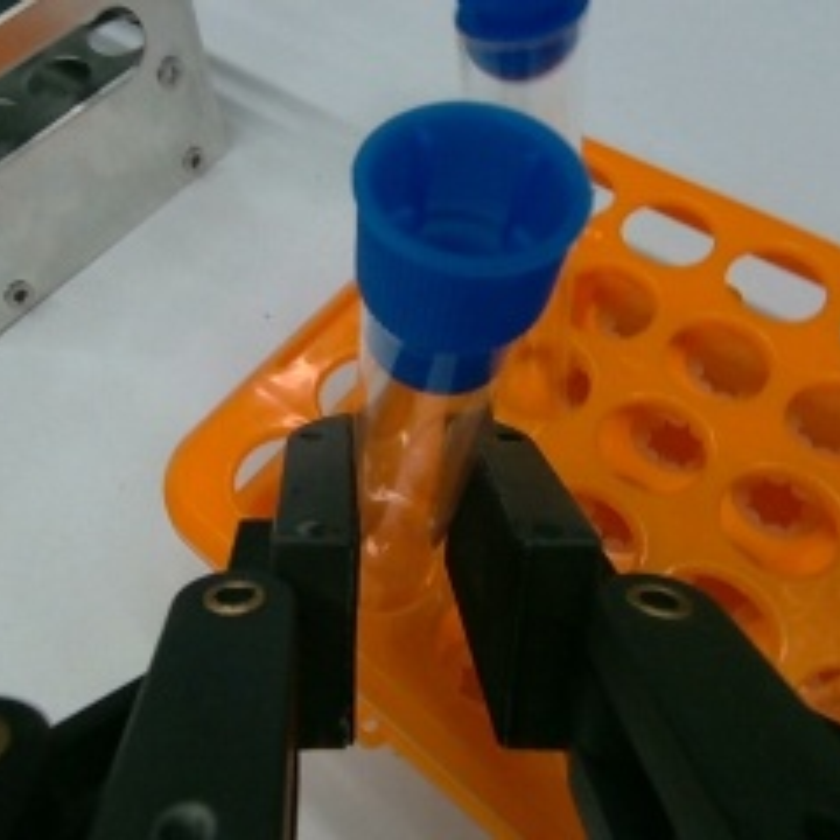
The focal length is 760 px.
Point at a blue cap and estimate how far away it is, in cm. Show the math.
Location: (470, 187)
Endpoints: (472, 103), (472, 386)
Span in pixels = 386 - 103 = 283 px
Real span ~ 2.1 cm
Distance = focal length * real span / span in pixels = 760 * 2.1 / 283 = 5.6 cm
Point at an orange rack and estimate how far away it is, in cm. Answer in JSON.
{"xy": [754, 390], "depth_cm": 13.5}
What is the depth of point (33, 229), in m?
0.211
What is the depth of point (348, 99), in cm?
26.2
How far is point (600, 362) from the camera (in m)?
0.138
